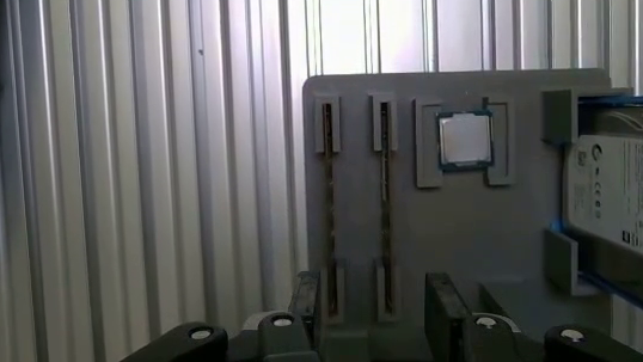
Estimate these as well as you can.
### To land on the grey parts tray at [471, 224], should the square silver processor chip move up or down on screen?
down

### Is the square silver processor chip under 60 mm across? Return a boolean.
True

